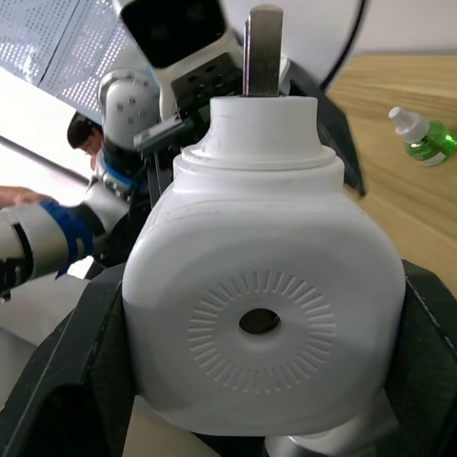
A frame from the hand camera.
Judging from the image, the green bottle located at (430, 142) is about 80 millimetres long.
